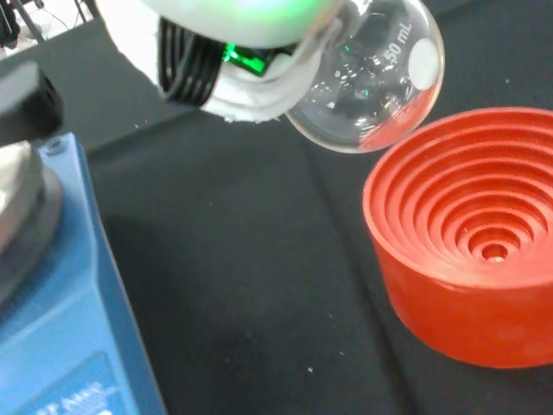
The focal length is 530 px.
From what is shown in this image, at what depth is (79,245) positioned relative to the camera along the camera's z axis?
0.234m

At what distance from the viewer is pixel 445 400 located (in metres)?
0.198

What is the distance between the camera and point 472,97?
1.053ft

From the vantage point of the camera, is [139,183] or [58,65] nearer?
[139,183]

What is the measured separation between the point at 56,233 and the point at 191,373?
0.288ft

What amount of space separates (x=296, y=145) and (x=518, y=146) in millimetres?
151

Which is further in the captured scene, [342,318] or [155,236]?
[155,236]

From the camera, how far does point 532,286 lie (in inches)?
6.53

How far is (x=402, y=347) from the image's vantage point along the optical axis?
0.715ft

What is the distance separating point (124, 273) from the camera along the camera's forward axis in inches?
11.93

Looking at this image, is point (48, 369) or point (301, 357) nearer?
point (48, 369)

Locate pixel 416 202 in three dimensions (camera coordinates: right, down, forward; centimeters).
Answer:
(5.8, -0.2, 22.2)

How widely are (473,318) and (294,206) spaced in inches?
5.35

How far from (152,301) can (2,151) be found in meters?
0.103

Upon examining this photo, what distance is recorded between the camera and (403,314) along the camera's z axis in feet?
0.715

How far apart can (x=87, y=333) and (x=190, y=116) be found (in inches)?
9.67

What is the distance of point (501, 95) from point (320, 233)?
140mm

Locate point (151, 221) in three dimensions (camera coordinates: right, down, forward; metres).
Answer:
(-0.080, 0.008, 0.330)

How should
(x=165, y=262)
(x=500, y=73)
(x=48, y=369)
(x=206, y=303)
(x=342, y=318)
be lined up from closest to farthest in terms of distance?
(x=48, y=369) < (x=342, y=318) < (x=206, y=303) < (x=165, y=262) < (x=500, y=73)

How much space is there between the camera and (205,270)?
0.935 ft

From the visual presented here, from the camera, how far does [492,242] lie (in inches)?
8.71

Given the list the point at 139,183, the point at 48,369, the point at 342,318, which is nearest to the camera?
the point at 48,369

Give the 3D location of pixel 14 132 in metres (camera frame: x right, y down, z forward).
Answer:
(-0.106, -0.030, 0.214)
